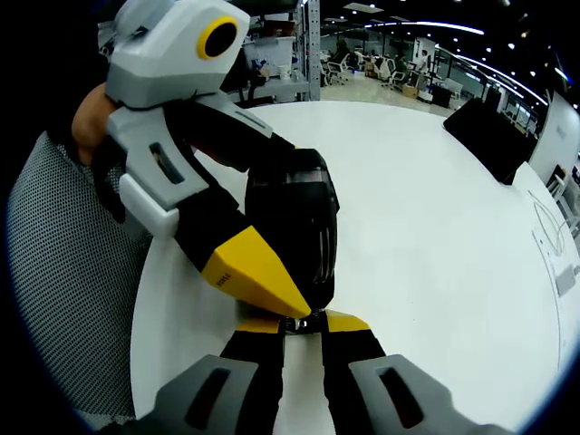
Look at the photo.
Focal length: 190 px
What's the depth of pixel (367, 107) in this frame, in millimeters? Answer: roughly 377 mm
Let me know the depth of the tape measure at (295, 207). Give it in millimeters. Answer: roughly 80 mm
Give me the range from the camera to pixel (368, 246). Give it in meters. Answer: roughly 0.15 m
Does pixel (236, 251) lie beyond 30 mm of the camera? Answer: yes
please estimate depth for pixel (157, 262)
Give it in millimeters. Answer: roughly 151 mm
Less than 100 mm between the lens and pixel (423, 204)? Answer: no
